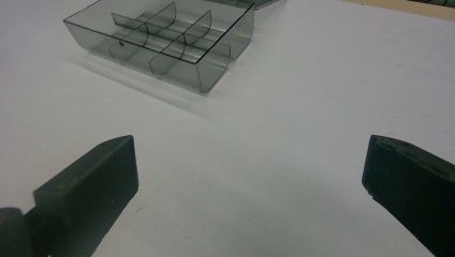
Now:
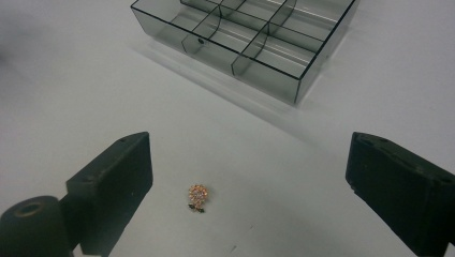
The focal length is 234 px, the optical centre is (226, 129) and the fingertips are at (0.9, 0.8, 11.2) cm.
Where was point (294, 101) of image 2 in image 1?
[201, 90]
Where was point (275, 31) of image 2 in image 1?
[194, 42]
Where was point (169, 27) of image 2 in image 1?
[99, 37]
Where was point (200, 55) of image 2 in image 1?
[128, 62]
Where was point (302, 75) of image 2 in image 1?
[197, 60]
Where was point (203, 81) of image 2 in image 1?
[130, 83]
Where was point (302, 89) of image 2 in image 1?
[206, 79]
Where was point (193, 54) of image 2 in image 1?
[122, 61]
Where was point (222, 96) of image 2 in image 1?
[145, 93]
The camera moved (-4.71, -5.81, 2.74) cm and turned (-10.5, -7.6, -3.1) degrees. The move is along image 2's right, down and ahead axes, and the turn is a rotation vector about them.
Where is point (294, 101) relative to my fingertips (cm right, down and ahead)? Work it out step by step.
Match in image 1: (201, 90)
Lens distortion: small
Without the rotation = (201, 90) rotated by (10.5, 7.6, 3.1) degrees = (235, 44)
Shift in x = 235 - 294 = -59 px
Pixels from centre = 235 - 226 = 9 px
Depth = (focal length * move right - pixels from centre * move ahead) / shift = (234 * (-4.71) - 9 * 2.74) / (-59) = (-1102.14 - 24.66) / (-59) = -1126.8 / (-59) = 19.1 cm
Right of the camera = (x - centre x) * depth / focal length = (294 - 226) * 19.1 / 234 = 5.6 cm
Down from the camera = (y - centre y) * depth / focal length = (101 - 129) * 19.1 / 234 = -2.3 cm
Offset = (right, down, depth) - fingertips = (5.6, -2.3, 19.1) - (0.9, 0.8, 11.2) = (4.7, -3.1, 7.9) cm
Would closing now pinch that exact spot? no
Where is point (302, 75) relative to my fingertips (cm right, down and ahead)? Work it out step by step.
Match in image 1: (197, 60)
Lens distortion: small
Without the rotation = (197, 60) rotated by (10.5, 7.6, 3.1) degrees = (232, 10)
Shift in x = 232 - 302 = -70 px
Pixels from centre = 232 - 226 = 6 px
Depth = (focal length * move right - pixels from centre * move ahead) / shift = (234 * (-4.71) - 6 * 2.74) / (-70) = (-1102.14 - 16.44) / (-70) = -1118.58 / (-70) = 16.0 cm
Right of the camera = (x - centre x) * depth / focal length = (302 - 226) * 16.0 / 234 = 5.2 cm
Down from the camera = (y - centre y) * depth / focal length = (75 - 129) * 16.0 / 234 = -3.7 cm
Offset = (right, down, depth) - fingertips = (5.2, -3.7, 16.0) - (0.9, 0.8, 11.2) = (4.3, -4.5, 4.8) cm
Would closing now pinch that exact spot? no
